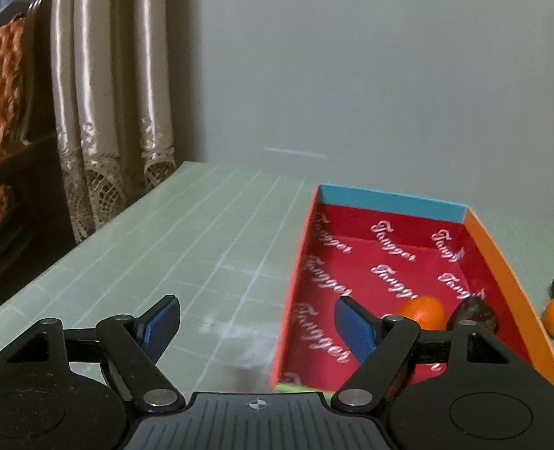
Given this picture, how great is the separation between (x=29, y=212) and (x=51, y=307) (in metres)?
0.440

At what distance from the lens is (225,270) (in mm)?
291

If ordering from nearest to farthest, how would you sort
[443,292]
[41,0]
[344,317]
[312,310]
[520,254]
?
[344,317]
[312,310]
[443,292]
[520,254]
[41,0]

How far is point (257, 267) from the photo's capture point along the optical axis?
29.6cm

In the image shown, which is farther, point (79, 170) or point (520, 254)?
point (79, 170)

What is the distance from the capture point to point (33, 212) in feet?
1.728

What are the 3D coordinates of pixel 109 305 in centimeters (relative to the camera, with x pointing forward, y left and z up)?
(23.7, 13.4, -6.5)

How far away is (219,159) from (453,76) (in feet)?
1.446

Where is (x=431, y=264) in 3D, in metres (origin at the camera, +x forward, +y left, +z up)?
(0.308, -0.157, -0.040)

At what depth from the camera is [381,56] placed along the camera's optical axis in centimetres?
44.8

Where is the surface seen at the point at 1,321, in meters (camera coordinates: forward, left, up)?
(0.193, 0.225, -0.081)

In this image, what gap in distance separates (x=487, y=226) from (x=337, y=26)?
37.0 cm

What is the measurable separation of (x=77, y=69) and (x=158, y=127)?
0.575ft

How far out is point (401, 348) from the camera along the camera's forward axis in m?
0.081

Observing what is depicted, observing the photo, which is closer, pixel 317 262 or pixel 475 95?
pixel 317 262

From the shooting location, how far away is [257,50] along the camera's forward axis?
1.627 ft

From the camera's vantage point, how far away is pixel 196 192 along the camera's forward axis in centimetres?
44.1

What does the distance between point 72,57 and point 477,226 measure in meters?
0.604

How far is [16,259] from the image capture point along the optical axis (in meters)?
0.491

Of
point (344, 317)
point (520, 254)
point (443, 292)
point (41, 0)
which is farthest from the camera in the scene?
point (41, 0)

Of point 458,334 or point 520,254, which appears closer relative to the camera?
point 458,334

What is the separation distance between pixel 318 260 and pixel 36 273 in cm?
56.0

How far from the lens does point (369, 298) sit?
26.2 centimetres
